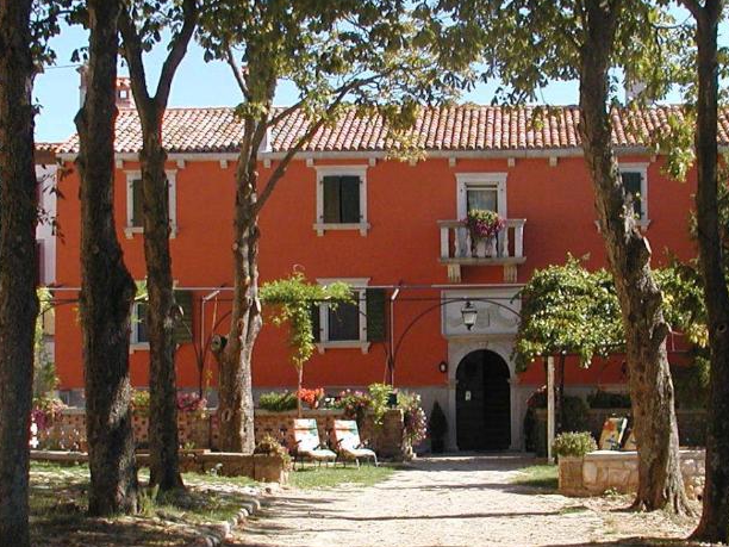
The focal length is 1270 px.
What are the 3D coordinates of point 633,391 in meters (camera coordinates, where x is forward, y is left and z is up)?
(15.22, -3.26, -1.43)

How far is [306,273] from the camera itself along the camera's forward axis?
34.4 m

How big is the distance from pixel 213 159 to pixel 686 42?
19986 millimetres

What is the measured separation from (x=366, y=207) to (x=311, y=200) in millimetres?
1501

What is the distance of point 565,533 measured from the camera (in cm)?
1364

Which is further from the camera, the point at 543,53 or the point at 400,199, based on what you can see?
the point at 400,199

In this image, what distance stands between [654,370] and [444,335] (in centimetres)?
1872

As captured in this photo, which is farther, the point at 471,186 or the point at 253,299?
the point at 471,186

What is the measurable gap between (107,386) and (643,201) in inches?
932

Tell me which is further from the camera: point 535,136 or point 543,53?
point 535,136

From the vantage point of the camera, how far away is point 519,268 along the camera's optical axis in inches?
1330

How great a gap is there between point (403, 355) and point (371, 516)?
1789 cm

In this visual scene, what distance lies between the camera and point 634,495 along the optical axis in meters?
18.2

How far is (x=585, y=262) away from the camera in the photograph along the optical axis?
3313cm

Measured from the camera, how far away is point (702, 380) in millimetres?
27553

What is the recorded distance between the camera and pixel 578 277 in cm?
2742

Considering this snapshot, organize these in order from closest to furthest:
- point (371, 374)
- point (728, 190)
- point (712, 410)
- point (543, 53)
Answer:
1. point (712, 410)
2. point (543, 53)
3. point (728, 190)
4. point (371, 374)

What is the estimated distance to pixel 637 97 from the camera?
55.4 feet

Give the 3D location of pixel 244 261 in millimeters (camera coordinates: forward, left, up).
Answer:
(20826, 1941, 192)

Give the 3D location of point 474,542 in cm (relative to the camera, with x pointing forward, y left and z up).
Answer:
(1301, -114, -278)

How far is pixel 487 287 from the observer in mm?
33510

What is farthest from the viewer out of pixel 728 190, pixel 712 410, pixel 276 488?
pixel 728 190

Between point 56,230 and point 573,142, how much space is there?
21273 mm
